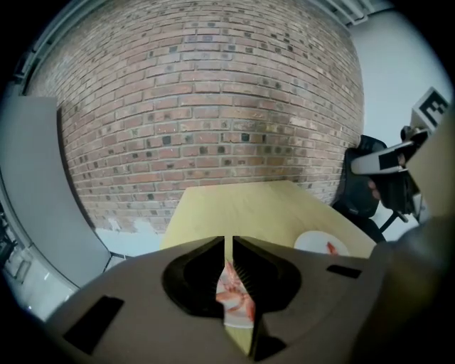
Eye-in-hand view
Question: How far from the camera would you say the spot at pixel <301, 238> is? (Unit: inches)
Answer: about 8.9 inches

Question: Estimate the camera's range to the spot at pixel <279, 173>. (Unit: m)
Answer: about 0.616 metres

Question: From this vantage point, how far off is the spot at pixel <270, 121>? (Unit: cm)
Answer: about 48.7 centimetres

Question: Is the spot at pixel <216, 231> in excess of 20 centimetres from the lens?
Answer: yep

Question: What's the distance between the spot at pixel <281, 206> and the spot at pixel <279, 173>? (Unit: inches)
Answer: about 11.8 inches

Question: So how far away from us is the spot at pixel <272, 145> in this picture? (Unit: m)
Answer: about 0.539 metres

